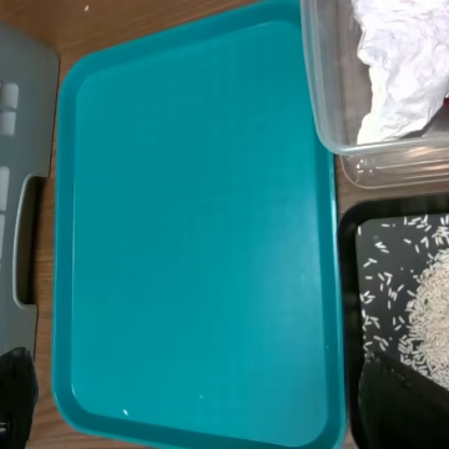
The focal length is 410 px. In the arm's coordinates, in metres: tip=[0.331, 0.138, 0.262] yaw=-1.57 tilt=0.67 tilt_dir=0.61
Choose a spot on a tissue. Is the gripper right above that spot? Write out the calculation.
Tissue: pixel (408, 48)
Going straight down, the gripper lands at: (329, 298)
Offset right in the image ≈ 0.064 m
Offset up in the image ≈ 0.188 m
Image right, in the arm's axes = (cos(yaw), sin(yaw)) = (cos(-1.57), sin(-1.57)) = (0.001, -1.000)
Image up, in the arm's axes = (-sin(yaw), cos(yaw)) = (1.000, 0.001)
Move = offset right × image right + offset up × image up = 0.064 × (0.001, -1.000) + 0.188 × (1.000, 0.001) = (0.188, -0.064) m
Goal = tip + move = (0.331, 0.138) + (0.188, -0.064) = (0.519, 0.074) m
Distance to move = √(0.188² + (-0.064)²) = 0.199 m
Lined up (within 0.02 m)? 0.199 ≥ 0.02, so no
